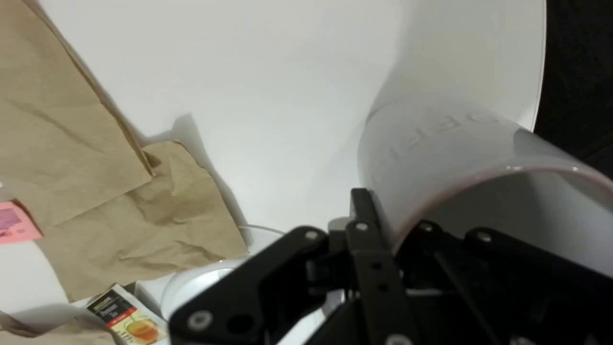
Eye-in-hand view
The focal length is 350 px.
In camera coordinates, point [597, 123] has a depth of 0.97 m.
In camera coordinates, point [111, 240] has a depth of 0.26 m.
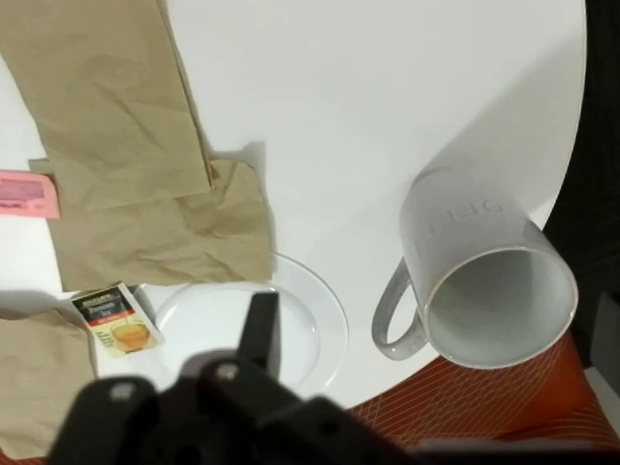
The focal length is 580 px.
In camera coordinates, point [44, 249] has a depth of 0.44 m.
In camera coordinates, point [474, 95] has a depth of 0.39 m.
